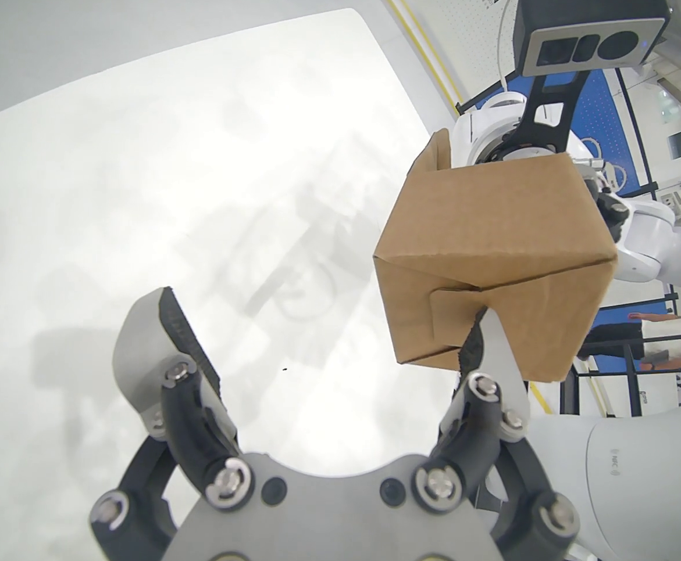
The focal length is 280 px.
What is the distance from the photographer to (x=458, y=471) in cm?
6.0

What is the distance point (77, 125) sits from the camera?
193mm

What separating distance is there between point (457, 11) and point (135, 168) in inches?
121.71

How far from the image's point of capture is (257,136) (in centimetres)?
30.7

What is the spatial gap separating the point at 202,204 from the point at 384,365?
0.930ft

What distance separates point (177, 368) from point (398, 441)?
14.12 inches

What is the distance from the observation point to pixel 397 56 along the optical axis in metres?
2.10

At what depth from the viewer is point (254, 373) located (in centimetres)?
24.2

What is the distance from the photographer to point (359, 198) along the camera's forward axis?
40.8cm

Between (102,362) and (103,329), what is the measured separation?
22 millimetres

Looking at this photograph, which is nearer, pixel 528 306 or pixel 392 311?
pixel 528 306

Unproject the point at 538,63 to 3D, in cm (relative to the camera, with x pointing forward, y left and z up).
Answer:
(14.6, -10.6, 11.6)

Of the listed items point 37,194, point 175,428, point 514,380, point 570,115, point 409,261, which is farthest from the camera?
point 570,115

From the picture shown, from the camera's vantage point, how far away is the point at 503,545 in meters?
0.06

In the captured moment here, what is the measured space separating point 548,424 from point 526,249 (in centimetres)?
57.6

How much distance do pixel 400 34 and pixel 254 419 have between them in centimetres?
296.6

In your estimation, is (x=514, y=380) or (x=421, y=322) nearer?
(x=514, y=380)

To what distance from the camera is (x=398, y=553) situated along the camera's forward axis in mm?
46

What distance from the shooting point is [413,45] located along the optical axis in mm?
2379

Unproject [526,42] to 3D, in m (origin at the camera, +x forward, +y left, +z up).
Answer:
(0.136, -0.093, 0.120)

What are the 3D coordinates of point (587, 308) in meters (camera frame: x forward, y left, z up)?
(0.098, -0.090, -0.010)

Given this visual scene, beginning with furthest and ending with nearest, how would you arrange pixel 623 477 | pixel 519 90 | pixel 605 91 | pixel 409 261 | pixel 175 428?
pixel 519 90 > pixel 605 91 > pixel 623 477 > pixel 409 261 > pixel 175 428
